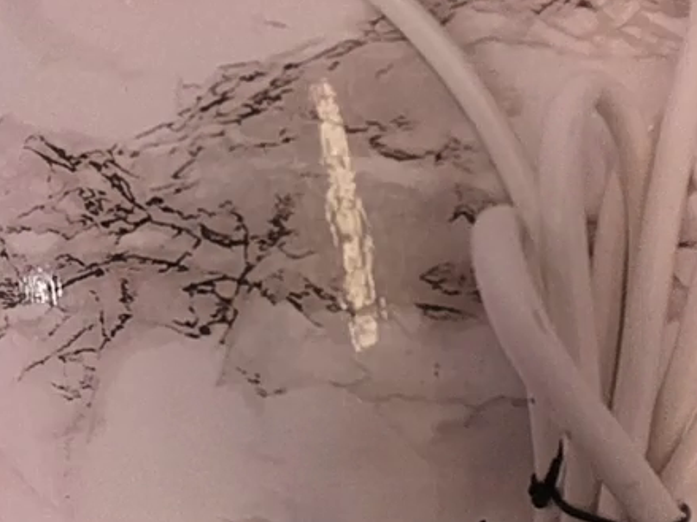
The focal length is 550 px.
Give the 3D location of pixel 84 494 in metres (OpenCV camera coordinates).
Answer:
(-0.070, 0.061, 0.124)

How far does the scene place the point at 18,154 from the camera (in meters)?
0.130

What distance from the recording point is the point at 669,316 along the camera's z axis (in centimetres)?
10.3

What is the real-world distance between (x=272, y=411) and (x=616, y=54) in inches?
4.37

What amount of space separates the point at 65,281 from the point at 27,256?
0.050 ft

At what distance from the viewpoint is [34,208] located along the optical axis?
0.128 meters

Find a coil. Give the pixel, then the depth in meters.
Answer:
(632, 387), 0.098 meters

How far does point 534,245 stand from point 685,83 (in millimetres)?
52

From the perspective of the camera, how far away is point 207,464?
0.119 meters

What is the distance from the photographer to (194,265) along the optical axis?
0.395ft

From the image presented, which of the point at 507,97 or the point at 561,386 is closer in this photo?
the point at 561,386

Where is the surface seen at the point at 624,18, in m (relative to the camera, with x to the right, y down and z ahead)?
(0.063, -0.056, 0.107)

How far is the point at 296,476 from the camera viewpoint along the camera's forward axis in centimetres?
11.6

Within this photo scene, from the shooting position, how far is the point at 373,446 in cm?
11.3

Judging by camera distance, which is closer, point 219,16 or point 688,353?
point 688,353

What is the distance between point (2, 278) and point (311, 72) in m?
0.099

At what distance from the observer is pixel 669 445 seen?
0.099m
